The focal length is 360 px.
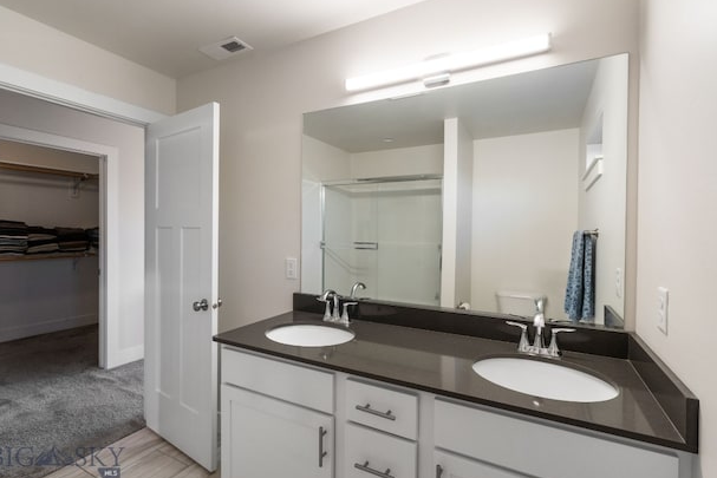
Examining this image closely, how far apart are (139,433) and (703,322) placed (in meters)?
2.71

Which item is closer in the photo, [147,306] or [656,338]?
[656,338]

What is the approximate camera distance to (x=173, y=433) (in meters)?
2.07

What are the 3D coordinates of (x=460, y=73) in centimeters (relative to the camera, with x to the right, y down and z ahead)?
(43, -70, 151)

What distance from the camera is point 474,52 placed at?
4.75 ft

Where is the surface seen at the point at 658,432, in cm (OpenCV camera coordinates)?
(66, 42, 79)

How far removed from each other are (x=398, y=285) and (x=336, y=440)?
0.75 m

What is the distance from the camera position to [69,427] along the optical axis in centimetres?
221

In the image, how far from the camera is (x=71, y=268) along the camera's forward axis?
4.43 m

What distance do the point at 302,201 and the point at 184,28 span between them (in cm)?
104

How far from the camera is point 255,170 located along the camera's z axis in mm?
2112

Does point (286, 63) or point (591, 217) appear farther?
point (286, 63)

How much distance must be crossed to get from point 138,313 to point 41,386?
85cm

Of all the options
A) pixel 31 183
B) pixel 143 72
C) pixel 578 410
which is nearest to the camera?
pixel 578 410

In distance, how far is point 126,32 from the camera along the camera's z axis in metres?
1.85

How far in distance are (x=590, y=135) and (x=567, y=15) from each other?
0.45 meters

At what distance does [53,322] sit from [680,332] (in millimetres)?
5577

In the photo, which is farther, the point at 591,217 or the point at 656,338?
the point at 591,217

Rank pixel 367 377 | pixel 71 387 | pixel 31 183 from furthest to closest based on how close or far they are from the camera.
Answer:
pixel 31 183 → pixel 71 387 → pixel 367 377

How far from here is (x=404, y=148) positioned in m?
1.66

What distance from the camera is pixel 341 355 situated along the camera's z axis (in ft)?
4.13

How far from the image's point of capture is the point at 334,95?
183 cm

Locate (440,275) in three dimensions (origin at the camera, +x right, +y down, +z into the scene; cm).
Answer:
(36, 16, 161)
